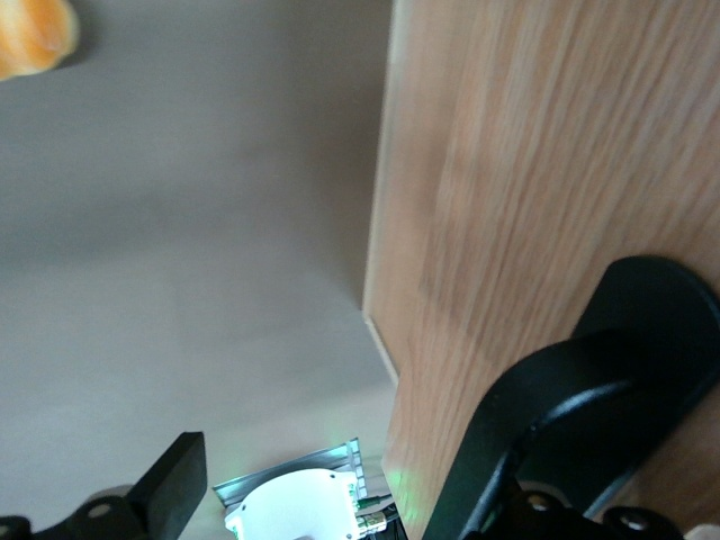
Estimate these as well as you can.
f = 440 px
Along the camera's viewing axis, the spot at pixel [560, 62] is 0.125 m out.
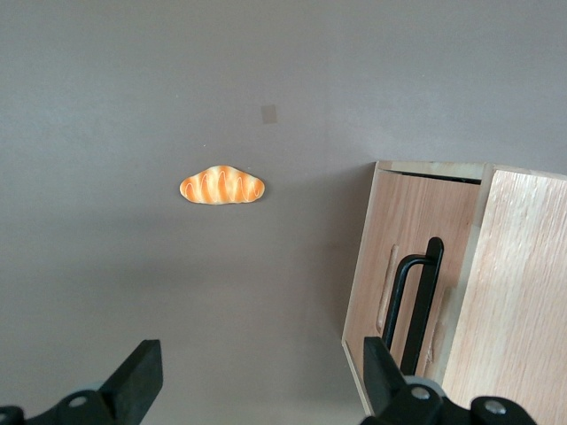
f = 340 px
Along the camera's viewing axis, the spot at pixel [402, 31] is 0.556 m out.
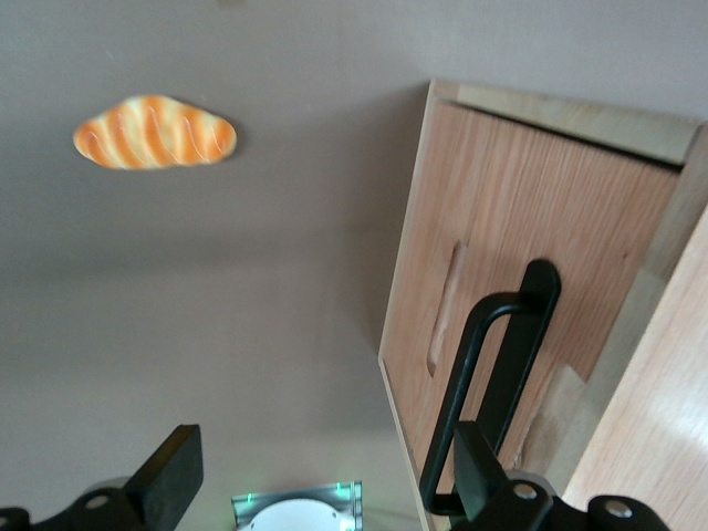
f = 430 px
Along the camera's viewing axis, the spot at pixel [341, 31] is 0.390 m out.
